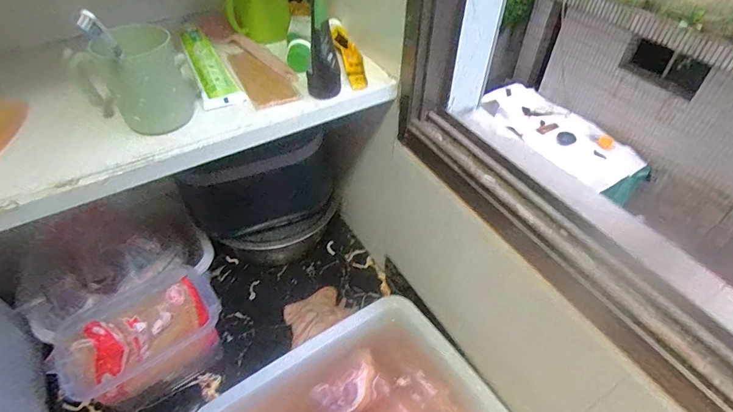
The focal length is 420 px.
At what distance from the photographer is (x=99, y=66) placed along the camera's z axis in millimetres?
385

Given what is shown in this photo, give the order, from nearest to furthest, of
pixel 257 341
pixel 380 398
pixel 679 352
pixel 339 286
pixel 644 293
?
pixel 679 352 → pixel 644 293 → pixel 380 398 → pixel 257 341 → pixel 339 286

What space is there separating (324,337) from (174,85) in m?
0.41

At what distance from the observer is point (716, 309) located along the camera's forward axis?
429 mm

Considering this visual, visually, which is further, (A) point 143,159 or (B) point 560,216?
(B) point 560,216

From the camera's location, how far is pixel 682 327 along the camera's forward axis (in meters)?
0.41

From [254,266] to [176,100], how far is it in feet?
1.52

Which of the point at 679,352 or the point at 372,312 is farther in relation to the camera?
the point at 372,312

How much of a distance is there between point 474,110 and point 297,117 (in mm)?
297

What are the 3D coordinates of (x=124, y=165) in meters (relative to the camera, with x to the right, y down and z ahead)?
(-0.255, -0.043, 0.440)

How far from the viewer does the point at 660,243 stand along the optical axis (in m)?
0.50

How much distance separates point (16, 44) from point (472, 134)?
524 mm

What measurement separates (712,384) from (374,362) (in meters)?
0.42

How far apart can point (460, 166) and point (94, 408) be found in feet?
2.26

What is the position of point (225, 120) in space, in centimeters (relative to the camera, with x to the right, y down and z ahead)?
(-16.8, -10.1, 49.6)

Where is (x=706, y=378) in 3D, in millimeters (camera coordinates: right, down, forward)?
(297, 150, 365)

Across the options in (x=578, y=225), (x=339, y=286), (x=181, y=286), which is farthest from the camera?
(x=339, y=286)

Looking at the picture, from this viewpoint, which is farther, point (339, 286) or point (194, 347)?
point (339, 286)

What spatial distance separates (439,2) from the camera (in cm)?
48.8

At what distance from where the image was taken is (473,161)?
0.56 meters

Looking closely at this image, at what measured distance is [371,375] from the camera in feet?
2.11

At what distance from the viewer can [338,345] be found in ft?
2.13

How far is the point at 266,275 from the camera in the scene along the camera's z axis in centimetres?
86.2
